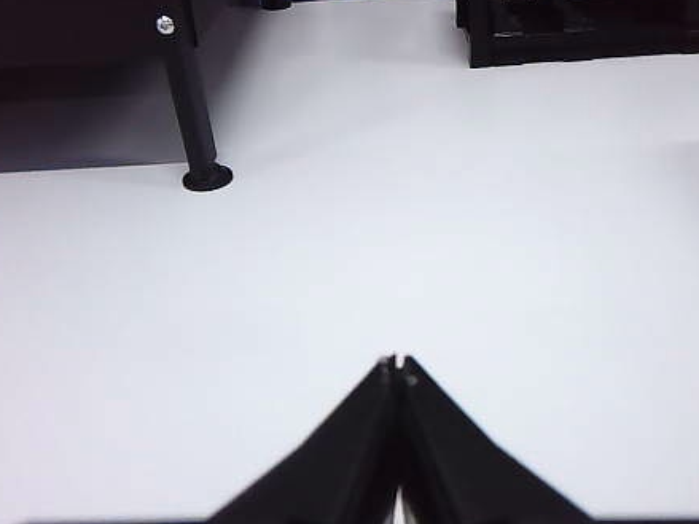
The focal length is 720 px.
i need the depth for the surface at 174,405 -> Its depth is about 10.9 inches.
whats closer to the camera the surface at 117,53 or the surface at 698,320 -> It's the surface at 698,320.
The surface at 521,21 vs the surface at 5,18, which is nearer the lens? -> Going with the surface at 5,18.
Please report the distance between the lens and the surface at 580,180. -> Its depth is about 15.4 inches.
